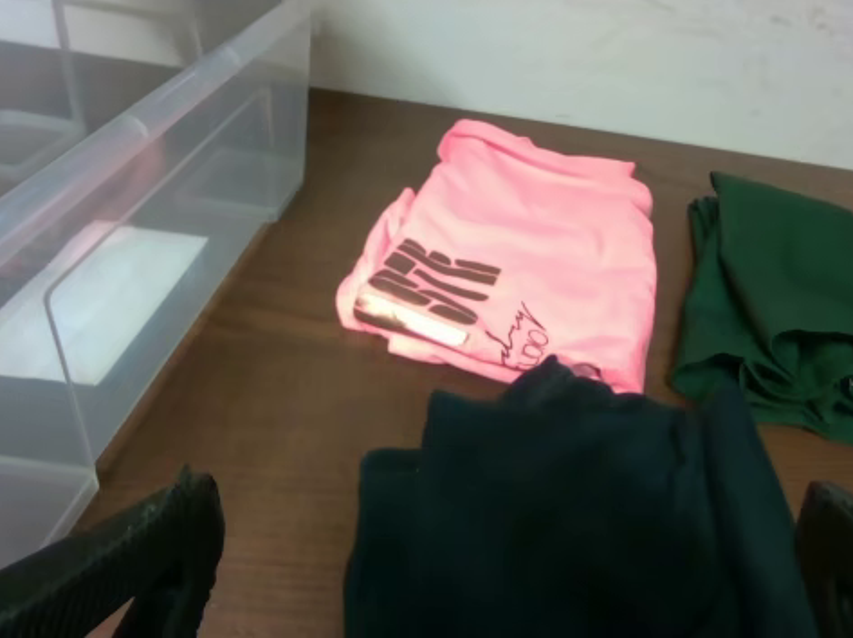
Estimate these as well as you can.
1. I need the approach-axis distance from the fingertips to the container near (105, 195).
The container near (105, 195): 12 cm.
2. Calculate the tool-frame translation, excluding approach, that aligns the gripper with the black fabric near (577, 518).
You'd move 3 cm to the right and 11 cm down.
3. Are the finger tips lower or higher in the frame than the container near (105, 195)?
The finger tips are lower in the frame.
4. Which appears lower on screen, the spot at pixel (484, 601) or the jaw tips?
The spot at pixel (484, 601) is lower in the image.
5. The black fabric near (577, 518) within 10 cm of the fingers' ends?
Nope.
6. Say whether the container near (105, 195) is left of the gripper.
Yep.
